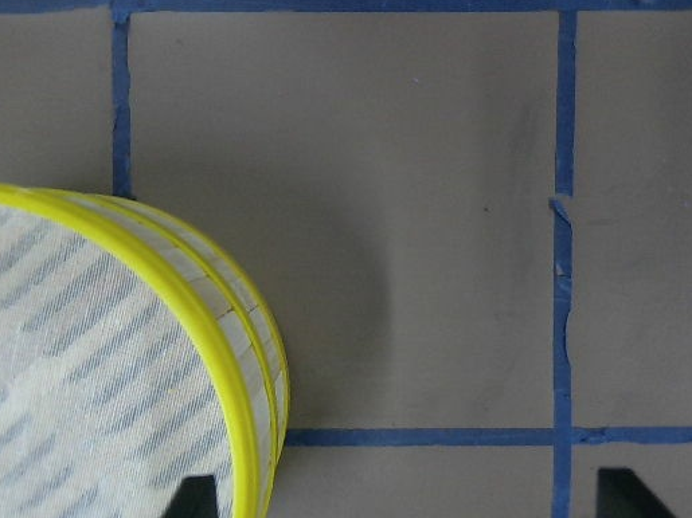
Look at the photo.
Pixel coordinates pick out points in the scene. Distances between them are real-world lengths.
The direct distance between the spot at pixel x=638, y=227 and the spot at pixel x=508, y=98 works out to 4.0 inches.
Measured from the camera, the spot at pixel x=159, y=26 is 13.3 inches away.
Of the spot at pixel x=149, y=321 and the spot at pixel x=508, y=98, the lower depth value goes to the spot at pixel x=149, y=321.
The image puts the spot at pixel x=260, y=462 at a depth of 9.4 inches.
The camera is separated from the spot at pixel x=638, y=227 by 13.4 inches.
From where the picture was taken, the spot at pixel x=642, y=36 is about 13.1 inches away.
